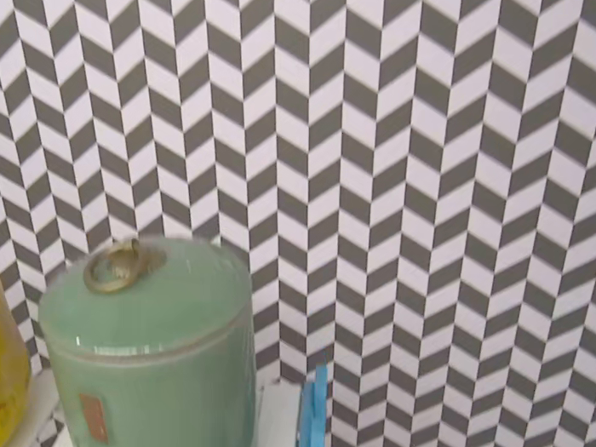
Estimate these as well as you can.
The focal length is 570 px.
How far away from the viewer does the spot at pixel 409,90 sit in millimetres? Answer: Approximately 466 mm
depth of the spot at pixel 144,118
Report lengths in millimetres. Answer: Approximately 465 mm
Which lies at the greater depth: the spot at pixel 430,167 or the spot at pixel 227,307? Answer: The spot at pixel 430,167
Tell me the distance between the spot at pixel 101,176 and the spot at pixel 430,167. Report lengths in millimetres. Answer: Approximately 265 mm
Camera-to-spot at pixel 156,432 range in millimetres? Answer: Approximately 184 mm
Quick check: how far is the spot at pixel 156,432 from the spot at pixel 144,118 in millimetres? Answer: Approximately 327 mm
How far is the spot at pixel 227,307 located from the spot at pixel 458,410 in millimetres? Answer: Approximately 432 mm
